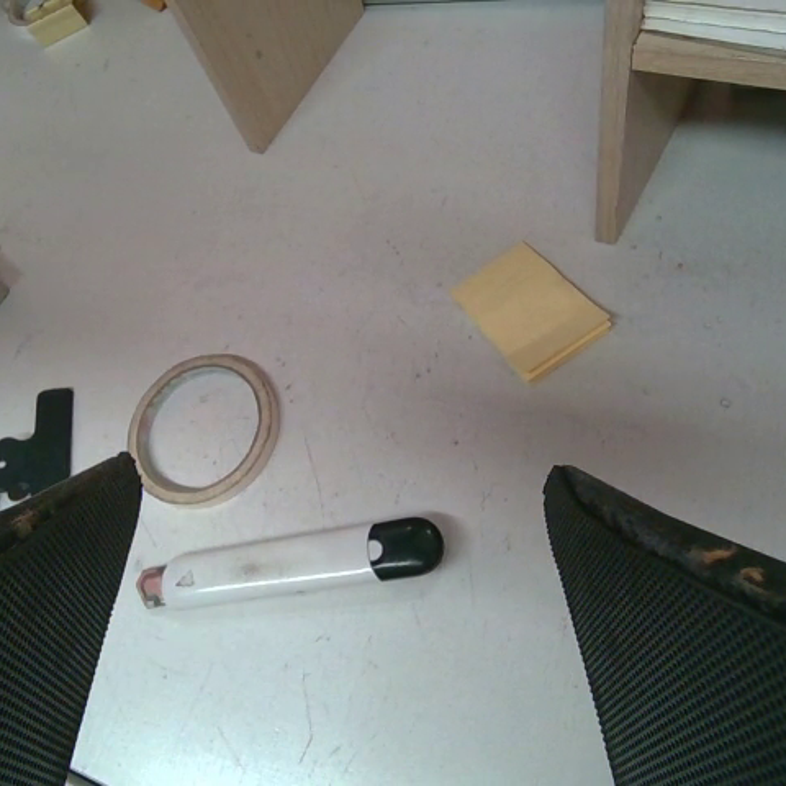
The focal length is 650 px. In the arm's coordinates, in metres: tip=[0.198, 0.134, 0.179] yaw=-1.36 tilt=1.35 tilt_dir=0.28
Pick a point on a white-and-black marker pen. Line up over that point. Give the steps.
White-and-black marker pen: at (293, 565)
Where the gripper would land: (458, 598)
Offset right in the picture ≈ -0.077 m
Offset up in the picture ≈ 0.017 m
Picture right, in the arm's axes = (cos(yaw), sin(yaw)) = (cos(-1.36), sin(-1.36)) = (0.209, -0.978)
Picture up, in the arm's axes = (-sin(yaw), cos(yaw)) = (0.978, 0.209)
Move = offset right · picture right + offset up · picture up = -0.077 · (0.209, -0.978) + 0.017 · (0.978, 0.209) = (0.001, 0.079) m
New position = tip + move = (0.198, 0.134) + (0.001, 0.079) = (0.199, 0.213) m
Distance to move = √(0.001² + 0.079²) = 0.079 m
Lined up before moving (within 0.02 m)? 0.079 ≥ 0.02, so no
